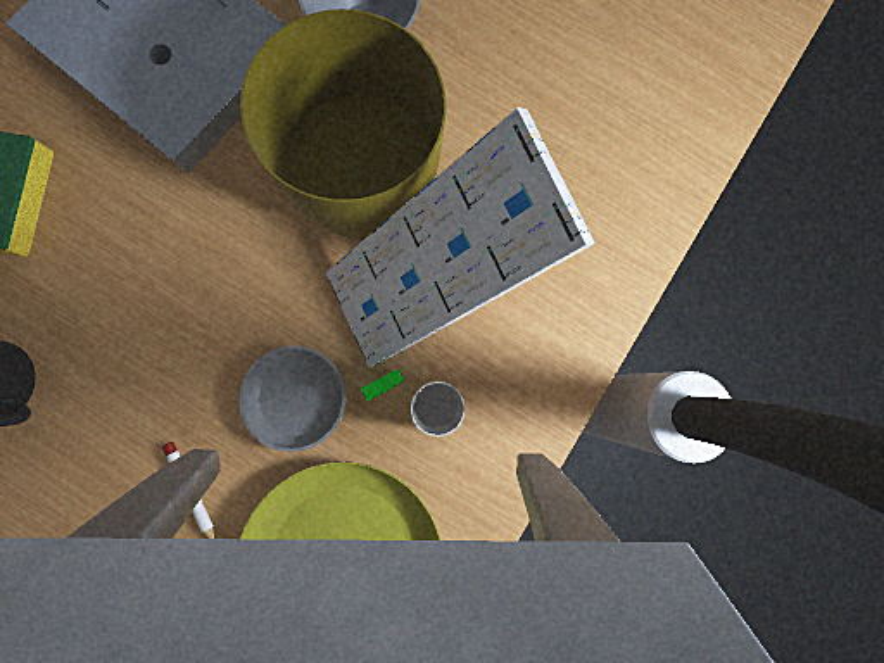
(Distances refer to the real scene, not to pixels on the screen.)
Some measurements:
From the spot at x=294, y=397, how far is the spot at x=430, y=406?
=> 135mm
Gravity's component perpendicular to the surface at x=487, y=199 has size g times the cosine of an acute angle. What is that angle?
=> 45°
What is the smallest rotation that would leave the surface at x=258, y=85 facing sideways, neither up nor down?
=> 0°
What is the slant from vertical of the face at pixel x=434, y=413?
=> 90°
